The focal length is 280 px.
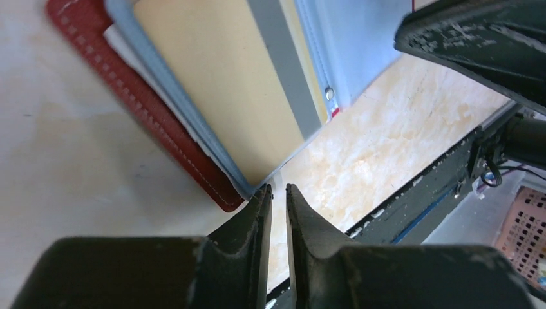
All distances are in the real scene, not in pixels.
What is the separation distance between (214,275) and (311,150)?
12.8 centimetres

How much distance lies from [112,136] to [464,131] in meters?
0.345

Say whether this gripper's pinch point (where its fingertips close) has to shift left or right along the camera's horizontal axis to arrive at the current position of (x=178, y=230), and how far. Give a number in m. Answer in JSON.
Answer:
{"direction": "left", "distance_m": 0.045}

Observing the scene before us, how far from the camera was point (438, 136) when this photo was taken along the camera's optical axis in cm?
27.3

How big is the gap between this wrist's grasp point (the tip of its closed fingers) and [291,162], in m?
0.018

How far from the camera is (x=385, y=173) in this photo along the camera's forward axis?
0.761 feet

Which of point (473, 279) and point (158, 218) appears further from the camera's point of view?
point (158, 218)

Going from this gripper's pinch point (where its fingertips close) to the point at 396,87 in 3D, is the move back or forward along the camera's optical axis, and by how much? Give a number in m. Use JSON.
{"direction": "forward", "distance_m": 0.044}

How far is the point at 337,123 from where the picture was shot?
0.552 feet

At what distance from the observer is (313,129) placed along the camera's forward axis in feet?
0.479

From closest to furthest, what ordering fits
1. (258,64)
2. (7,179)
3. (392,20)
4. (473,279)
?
(473,279), (7,179), (258,64), (392,20)

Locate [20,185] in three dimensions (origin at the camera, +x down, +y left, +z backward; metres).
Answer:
(0.010, 0.080, -0.085)

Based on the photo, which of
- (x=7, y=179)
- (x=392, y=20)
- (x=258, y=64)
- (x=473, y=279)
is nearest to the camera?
(x=473, y=279)

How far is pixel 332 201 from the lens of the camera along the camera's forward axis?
196 millimetres

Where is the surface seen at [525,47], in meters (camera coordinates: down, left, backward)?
(-0.043, -0.100, -0.111)

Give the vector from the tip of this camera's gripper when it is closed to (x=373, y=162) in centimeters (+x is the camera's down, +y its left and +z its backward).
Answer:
(-1.3, -7.4, -6.4)

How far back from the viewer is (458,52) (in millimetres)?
122

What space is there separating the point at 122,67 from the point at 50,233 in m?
0.063

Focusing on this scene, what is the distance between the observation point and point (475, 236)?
56.8cm

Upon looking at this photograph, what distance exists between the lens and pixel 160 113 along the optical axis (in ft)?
0.326

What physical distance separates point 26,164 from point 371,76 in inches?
6.48

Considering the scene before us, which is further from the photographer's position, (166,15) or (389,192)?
(389,192)

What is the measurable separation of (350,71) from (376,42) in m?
0.024

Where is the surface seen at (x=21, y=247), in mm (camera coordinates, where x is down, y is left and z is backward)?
(31, 85, -92)

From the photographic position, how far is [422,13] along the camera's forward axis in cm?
12.1

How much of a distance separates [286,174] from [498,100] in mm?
341

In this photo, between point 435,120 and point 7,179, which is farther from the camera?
point 435,120
